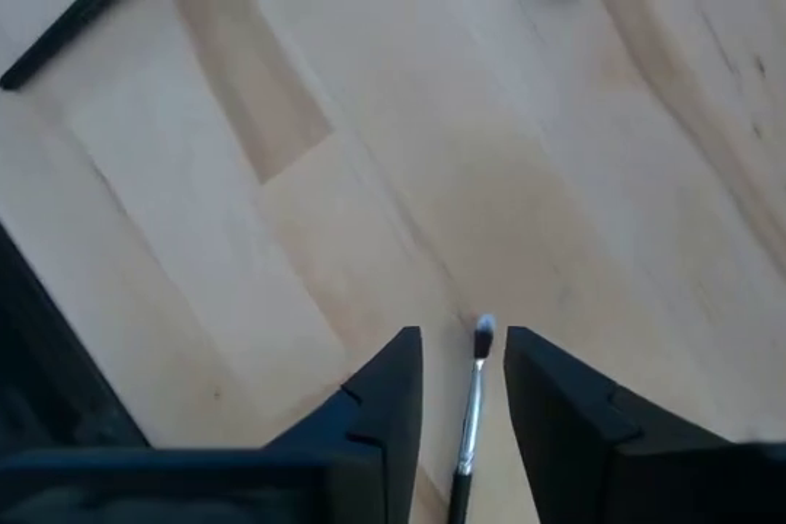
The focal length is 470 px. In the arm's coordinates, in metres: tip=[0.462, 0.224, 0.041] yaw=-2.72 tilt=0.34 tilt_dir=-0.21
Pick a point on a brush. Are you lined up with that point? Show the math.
Brush: pixel (485, 326)
Where the gripper would land: (495, 301)
Gap right in the picture: about -0.003 m
Gap up in the picture: about -0.009 m
Picture right, in the arm's axes = (cos(yaw), sin(yaw)) = (cos(-2.72), sin(-2.72)) = (-0.912, -0.409)
Picture up, in the arm's axes = (-sin(yaw), cos(yaw)) = (0.409, -0.912)
Move = gap right * picture right + gap up * picture up = -0.003 * (-0.912, -0.409) + (-0.009) * (0.409, -0.912) = (-0.001, 0.009) m
New position = tip + move = (0.462, 0.224) + (-0.001, 0.009) = (0.461, 0.233) m
Length of the move = sqrt((-0.001)^2 + 0.009^2) = 0.009 m
Lined up (within 0.02 m)? 0.009 < 0.02, so yes
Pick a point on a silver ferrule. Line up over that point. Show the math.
Silver ferrule: pixel (476, 393)
Where the gripper would land: (495, 301)
Gap right in the picture: about -0.005 m
Gap up in the picture: about -0.032 m
Picture right, in the arm's axes = (cos(yaw), sin(yaw)) = (cos(-2.72), sin(-2.72)) = (-0.912, -0.409)
Picture up, in the arm's axes = (-sin(yaw), cos(yaw)) = (0.409, -0.912)
Move = gap right * picture right + gap up * picture up = -0.005 * (-0.912, -0.409) + (-0.032) * (0.409, -0.912) = (-0.009, 0.031) m
New position = tip + move = (0.462, 0.224) + (-0.009, 0.031) = (0.453, 0.255) m
Length of the move = sqrt((-0.009)^2 + 0.031^2) = 0.032 m
Already lined up (within 0.02 m)? 0.032 >= 0.02, so no
